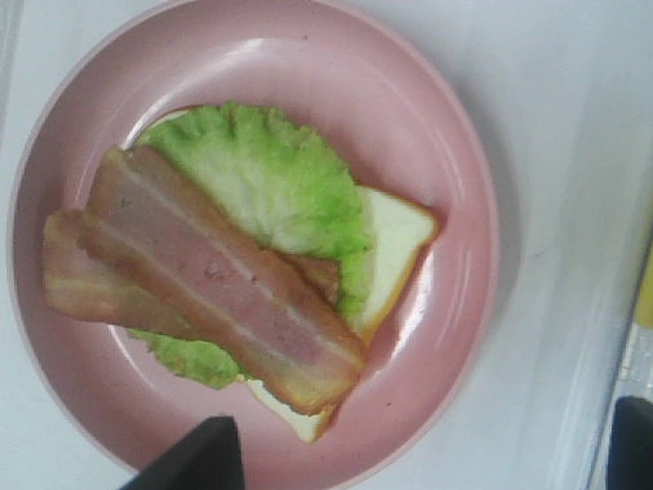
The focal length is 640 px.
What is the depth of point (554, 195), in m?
0.279
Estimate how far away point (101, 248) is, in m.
0.264
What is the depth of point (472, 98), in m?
0.279
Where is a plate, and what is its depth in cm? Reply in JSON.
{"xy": [319, 61], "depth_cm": 27.4}
